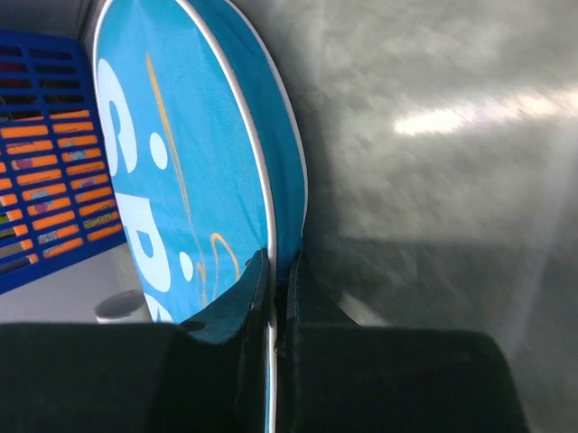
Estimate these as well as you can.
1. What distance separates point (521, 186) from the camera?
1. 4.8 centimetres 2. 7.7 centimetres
2
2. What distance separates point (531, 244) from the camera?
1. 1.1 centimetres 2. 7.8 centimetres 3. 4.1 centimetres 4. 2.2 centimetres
2
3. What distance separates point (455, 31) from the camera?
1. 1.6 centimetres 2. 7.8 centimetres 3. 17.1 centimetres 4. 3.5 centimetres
2
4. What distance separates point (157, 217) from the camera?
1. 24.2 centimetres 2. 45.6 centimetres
1
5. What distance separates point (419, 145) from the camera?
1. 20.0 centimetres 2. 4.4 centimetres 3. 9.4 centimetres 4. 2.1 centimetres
3
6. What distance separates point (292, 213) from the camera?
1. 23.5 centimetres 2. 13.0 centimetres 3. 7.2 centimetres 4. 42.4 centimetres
2
